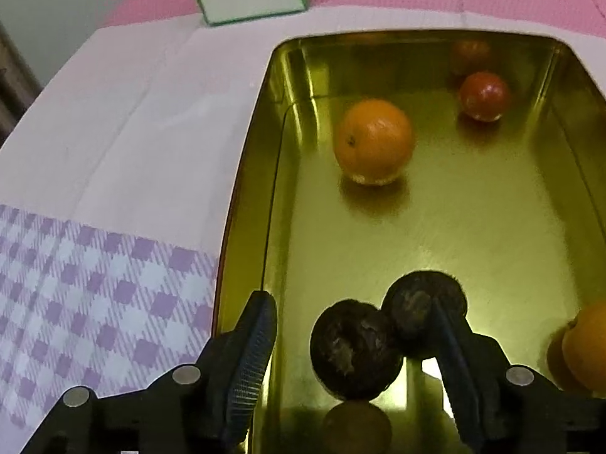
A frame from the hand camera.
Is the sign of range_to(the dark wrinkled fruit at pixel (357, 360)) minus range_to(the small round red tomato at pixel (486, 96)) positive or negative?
negative
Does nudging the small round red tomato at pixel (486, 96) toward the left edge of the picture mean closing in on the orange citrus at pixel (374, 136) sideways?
yes
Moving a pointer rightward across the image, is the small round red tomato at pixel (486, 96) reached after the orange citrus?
yes
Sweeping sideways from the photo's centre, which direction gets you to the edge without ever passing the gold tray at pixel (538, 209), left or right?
left
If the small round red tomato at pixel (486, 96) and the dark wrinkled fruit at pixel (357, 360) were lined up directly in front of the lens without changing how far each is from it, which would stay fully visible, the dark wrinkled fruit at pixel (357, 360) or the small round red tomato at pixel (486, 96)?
the dark wrinkled fruit
